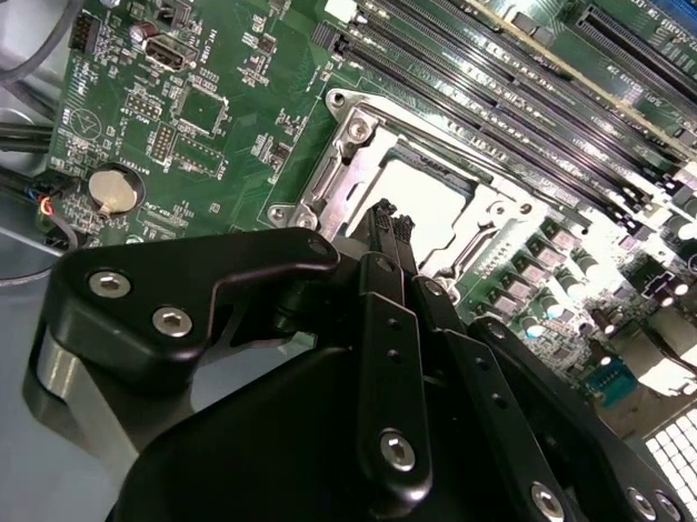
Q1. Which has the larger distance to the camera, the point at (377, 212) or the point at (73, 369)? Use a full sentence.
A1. Of the point at (377, 212) and the point at (73, 369), the one with the larger depth is the point at (377, 212).

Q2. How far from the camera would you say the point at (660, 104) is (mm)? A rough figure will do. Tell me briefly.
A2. The point at (660, 104) is at a depth of 170 mm.

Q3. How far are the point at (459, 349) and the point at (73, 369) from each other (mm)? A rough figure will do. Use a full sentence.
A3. A straight line from the point at (459, 349) to the point at (73, 369) would be 74 mm long.

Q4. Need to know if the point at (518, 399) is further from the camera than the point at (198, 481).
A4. Yes

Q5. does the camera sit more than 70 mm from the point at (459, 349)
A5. Yes

